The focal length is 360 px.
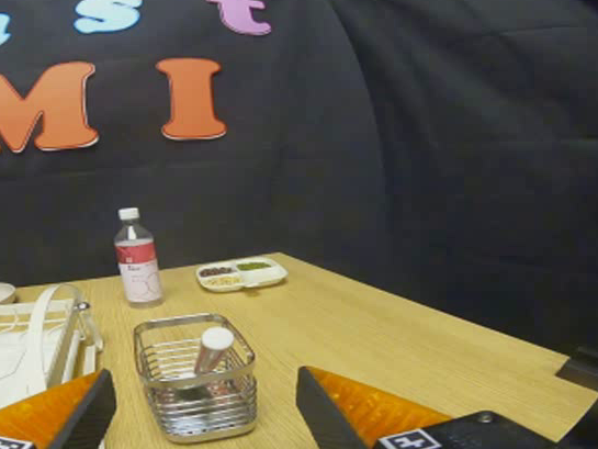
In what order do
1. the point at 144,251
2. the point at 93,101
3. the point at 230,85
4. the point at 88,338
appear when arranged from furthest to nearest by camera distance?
the point at 230,85 > the point at 93,101 > the point at 144,251 > the point at 88,338

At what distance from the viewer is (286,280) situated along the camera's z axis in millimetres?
671

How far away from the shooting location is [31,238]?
0.643 metres

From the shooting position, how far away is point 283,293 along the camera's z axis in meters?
0.595

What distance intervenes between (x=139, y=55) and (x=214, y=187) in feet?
1.408

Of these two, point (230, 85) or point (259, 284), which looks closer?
point (259, 284)

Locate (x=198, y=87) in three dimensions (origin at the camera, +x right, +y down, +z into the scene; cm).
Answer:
(-22.5, -39.4, 80.7)

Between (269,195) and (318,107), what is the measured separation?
320 mm

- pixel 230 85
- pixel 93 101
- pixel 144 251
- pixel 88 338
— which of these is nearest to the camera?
pixel 88 338

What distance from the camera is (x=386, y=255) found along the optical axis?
104.3 centimetres

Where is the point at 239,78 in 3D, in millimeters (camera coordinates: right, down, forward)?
(-128, -437, 859)

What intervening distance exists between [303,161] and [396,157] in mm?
266

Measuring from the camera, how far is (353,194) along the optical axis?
3.295 ft

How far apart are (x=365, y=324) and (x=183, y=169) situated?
58.3 cm

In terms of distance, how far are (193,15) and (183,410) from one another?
0.997 m

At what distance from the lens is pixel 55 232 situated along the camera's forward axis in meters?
0.670

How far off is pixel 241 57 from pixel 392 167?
525 millimetres

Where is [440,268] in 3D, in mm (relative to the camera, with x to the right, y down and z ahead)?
(386, 121, 906)

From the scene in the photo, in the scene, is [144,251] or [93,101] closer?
[144,251]

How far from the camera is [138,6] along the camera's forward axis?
2.340 feet

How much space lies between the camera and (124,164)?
73.8 cm

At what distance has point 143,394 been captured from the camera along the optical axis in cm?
27.8

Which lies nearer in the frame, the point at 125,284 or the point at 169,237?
the point at 125,284
